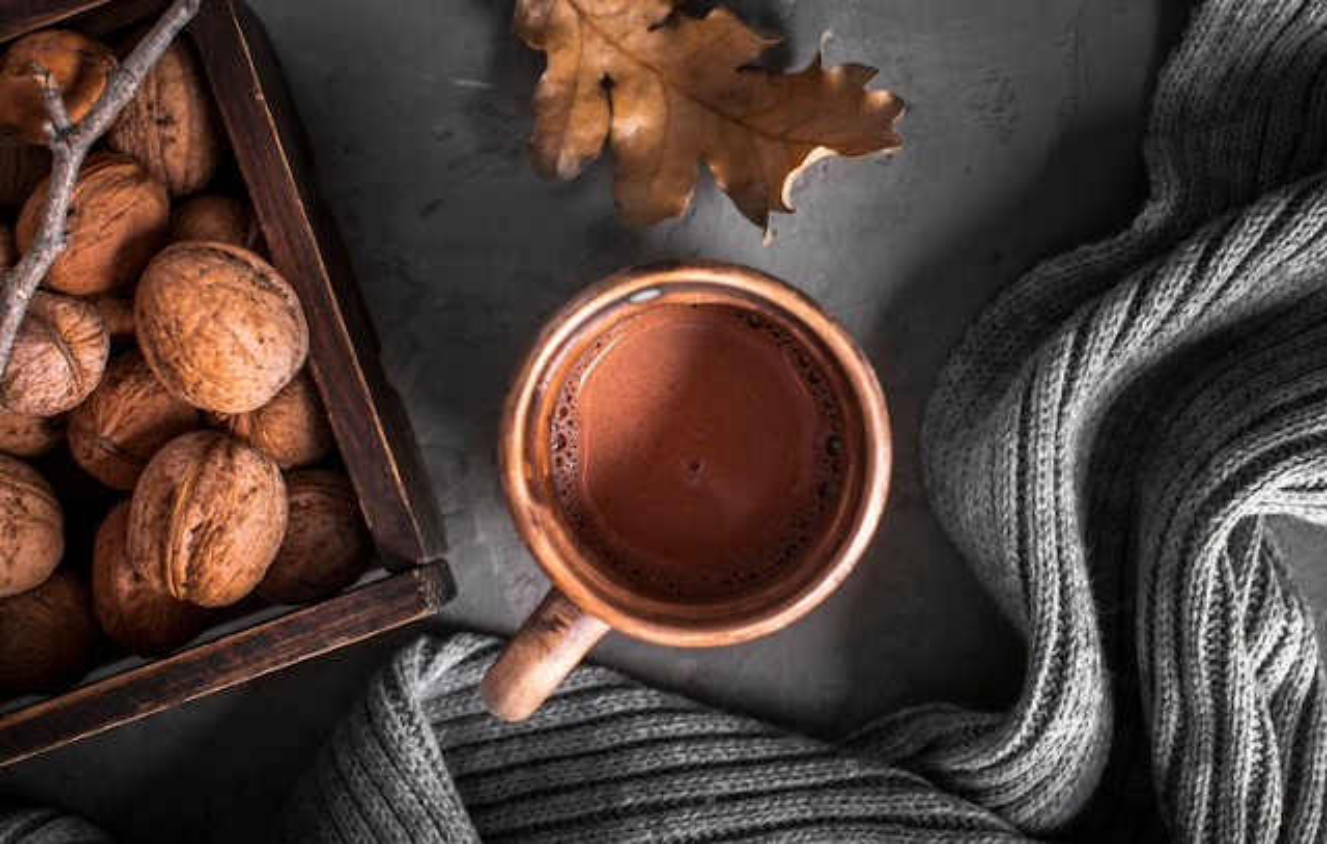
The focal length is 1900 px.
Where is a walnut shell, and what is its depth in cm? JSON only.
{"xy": [220, 326], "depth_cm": 39.8}
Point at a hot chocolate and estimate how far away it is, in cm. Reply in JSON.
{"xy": [697, 448], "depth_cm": 44.6}
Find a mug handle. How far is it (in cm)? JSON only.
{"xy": [540, 658], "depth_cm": 41.5}
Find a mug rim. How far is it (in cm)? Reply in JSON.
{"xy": [556, 533], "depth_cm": 42.1}
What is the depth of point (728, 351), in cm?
45.0
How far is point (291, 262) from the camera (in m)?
0.412
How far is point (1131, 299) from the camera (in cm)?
45.1
